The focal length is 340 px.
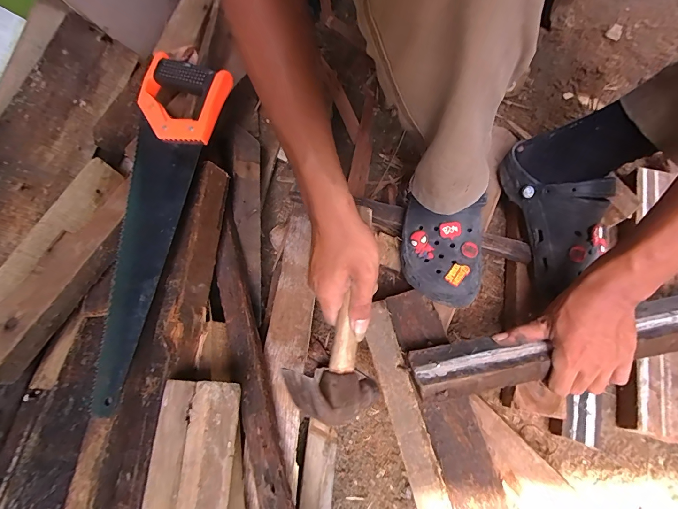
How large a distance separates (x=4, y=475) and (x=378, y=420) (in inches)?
16.19

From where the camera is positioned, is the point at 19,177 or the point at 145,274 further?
the point at 19,177

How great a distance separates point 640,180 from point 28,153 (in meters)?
0.875

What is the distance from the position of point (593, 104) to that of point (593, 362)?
558mm

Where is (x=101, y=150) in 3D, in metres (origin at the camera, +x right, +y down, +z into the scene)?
(-0.348, -0.151, 0.502)

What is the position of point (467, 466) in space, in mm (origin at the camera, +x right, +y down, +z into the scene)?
(147, 243, 394)

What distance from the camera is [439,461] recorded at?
39.4 centimetres

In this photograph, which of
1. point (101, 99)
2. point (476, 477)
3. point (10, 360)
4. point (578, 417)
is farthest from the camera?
point (101, 99)

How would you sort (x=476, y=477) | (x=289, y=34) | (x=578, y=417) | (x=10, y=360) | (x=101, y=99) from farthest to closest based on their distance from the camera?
(x=101, y=99) > (x=578, y=417) > (x=476, y=477) > (x=10, y=360) > (x=289, y=34)

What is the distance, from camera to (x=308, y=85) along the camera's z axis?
1.054 ft

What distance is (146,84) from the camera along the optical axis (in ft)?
1.474

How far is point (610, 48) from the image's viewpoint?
71.4cm

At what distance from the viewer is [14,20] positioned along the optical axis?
0.523 meters

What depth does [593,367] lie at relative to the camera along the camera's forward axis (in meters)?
0.355

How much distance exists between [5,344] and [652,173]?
86.9 cm

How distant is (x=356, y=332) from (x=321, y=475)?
8.52 inches

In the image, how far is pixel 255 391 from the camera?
1.235 ft

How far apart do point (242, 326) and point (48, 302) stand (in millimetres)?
196

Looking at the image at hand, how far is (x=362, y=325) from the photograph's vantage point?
0.340 m

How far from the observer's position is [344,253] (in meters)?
0.318

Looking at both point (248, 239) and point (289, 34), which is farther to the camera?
point (248, 239)

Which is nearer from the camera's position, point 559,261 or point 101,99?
point 559,261

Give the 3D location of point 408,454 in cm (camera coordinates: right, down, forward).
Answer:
(8.0, 23.2, 39.9)
